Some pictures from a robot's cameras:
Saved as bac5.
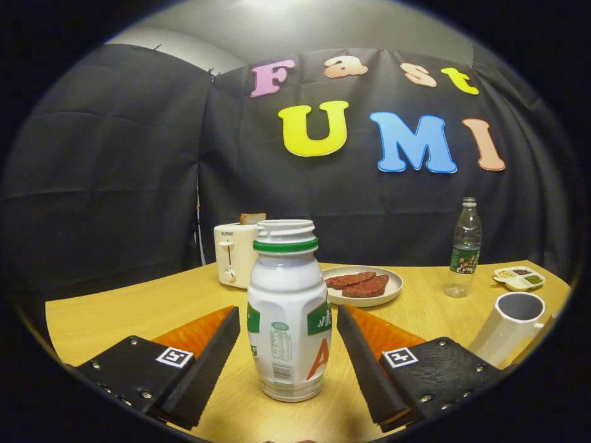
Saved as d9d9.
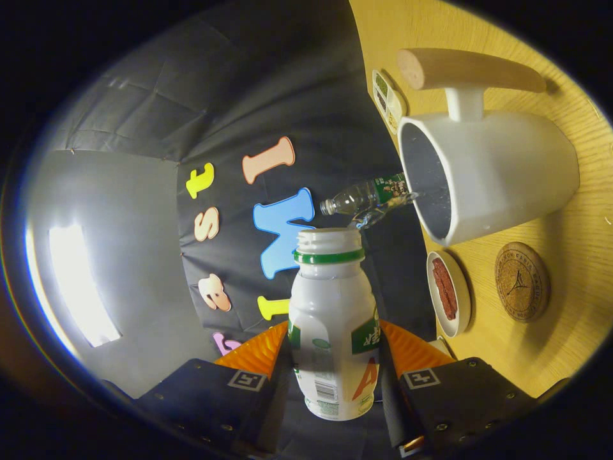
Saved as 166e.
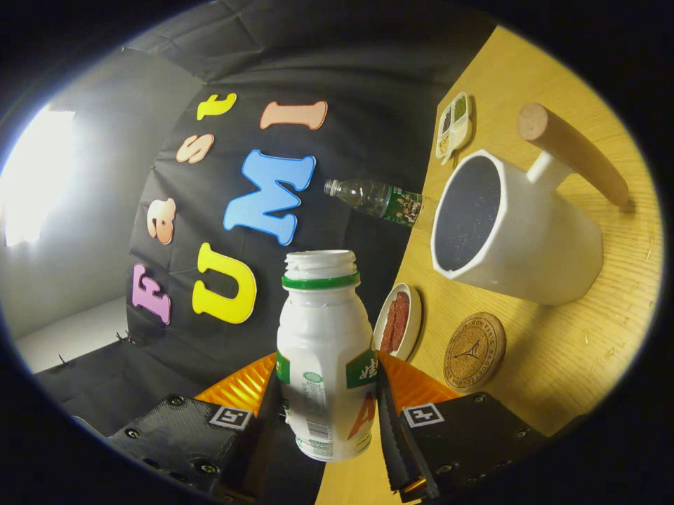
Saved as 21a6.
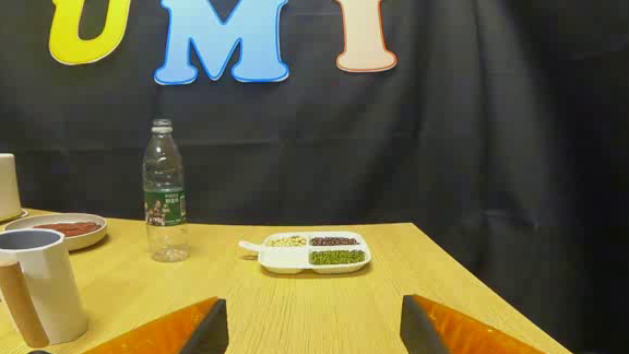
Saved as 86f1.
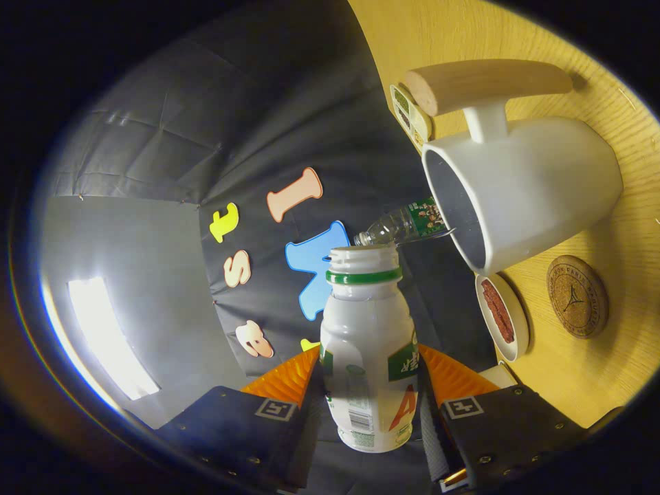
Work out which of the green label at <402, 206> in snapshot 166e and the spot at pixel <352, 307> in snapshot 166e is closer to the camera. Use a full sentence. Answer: From the camera's viewpoint, the closer of the green label at <402, 206> in snapshot 166e and the spot at pixel <352, 307> in snapshot 166e is the spot at pixel <352, 307> in snapshot 166e.
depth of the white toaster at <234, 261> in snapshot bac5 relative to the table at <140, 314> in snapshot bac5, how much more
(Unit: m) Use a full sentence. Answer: Measured from the camera, the white toaster at <234, 261> in snapshot bac5 sits behind the table at <140, 314> in snapshot bac5 by 0.163 m.
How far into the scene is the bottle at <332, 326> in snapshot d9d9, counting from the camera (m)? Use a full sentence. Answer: The bottle at <332, 326> in snapshot d9d9 is at a depth of 0.091 m.
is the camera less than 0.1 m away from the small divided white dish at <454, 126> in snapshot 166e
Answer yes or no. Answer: No
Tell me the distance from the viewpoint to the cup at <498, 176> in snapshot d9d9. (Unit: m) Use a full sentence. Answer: The z-distance from the camera to the cup at <498, 176> in snapshot d9d9 is 0.049 m.
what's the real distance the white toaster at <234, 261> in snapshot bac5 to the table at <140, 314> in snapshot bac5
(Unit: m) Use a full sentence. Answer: A string stretched from the white toaster at <234, 261> in snapshot bac5 to the table at <140, 314> in snapshot bac5 would measure 0.220 m.
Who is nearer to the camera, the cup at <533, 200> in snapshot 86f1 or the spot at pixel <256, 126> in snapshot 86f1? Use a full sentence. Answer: Of the cup at <533, 200> in snapshot 86f1 and the spot at pixel <256, 126> in snapshot 86f1, the lower depth value goes to the cup at <533, 200> in snapshot 86f1.
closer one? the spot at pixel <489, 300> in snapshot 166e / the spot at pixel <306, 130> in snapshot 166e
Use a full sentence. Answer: Of the spot at pixel <489, 300> in snapshot 166e and the spot at pixel <306, 130> in snapshot 166e, nearest the camera position is the spot at pixel <489, 300> in snapshot 166e.
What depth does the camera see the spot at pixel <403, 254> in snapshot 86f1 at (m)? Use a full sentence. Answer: Looking through the camera, the spot at pixel <403, 254> in snapshot 86f1 is about 0.670 m away.
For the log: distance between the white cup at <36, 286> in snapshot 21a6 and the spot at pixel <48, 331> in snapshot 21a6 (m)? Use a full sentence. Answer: The Euclidean distance from the white cup at <36, 286> in snapshot 21a6 to the spot at pixel <48, 331> in snapshot 21a6 measures 0.049 m.
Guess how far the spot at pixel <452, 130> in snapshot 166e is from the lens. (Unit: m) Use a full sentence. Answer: The picture puts the spot at pixel <452, 130> in snapshot 166e at a depth of 0.345 m.
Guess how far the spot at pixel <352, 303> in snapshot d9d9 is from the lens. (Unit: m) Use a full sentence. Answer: The distance from the camera to the spot at pixel <352, 303> in snapshot d9d9 comes out to 0.095 m.
